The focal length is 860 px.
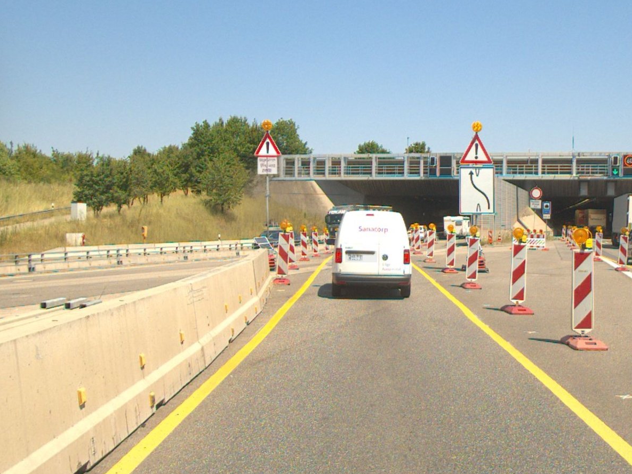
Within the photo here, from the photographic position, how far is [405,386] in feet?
27.8

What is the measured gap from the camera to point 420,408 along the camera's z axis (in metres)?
7.42

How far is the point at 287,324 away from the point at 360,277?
4327 millimetres

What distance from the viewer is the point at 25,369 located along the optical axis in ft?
15.8

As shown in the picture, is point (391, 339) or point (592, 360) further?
point (391, 339)

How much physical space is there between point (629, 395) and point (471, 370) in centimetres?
191

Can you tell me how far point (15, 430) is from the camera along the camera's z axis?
180 inches

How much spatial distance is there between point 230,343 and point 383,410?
13.8ft

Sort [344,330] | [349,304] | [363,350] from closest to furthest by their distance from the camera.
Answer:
1. [363,350]
2. [344,330]
3. [349,304]

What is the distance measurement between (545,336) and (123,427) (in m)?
7.74

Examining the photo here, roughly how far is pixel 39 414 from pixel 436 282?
63.5 feet

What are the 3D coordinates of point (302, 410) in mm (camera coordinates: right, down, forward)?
(-107, 1400, 7327)

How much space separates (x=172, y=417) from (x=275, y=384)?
1.63 m

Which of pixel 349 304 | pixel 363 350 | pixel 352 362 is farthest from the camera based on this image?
pixel 349 304

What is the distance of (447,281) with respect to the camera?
24318 mm

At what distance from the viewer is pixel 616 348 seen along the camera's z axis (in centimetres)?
1105

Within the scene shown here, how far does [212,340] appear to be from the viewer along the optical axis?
9978 millimetres

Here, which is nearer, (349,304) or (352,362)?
(352,362)

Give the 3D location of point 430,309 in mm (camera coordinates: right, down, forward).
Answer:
(2192, 1322, 16392)

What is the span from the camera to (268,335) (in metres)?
12.3

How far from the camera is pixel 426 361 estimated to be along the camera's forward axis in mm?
10100

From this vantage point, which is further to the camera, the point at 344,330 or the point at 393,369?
the point at 344,330

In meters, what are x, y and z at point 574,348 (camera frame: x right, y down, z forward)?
(3.43, 1.42, 11.22)
